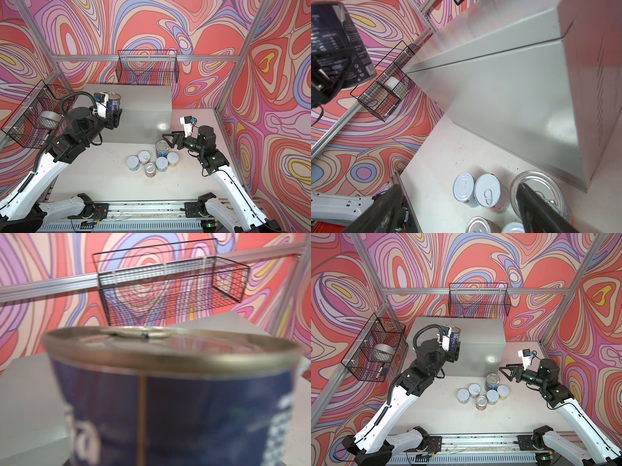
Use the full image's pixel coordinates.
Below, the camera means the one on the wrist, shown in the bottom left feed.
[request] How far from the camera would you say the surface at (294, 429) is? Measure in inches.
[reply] 18.8 inches
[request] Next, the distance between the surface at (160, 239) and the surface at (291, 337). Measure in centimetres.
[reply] 73.9 centimetres
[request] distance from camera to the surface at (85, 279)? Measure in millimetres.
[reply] 418 millimetres
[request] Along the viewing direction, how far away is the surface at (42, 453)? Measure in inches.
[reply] 7.7 inches
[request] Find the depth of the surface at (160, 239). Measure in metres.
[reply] 0.460 metres
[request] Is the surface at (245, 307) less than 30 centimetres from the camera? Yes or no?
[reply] no
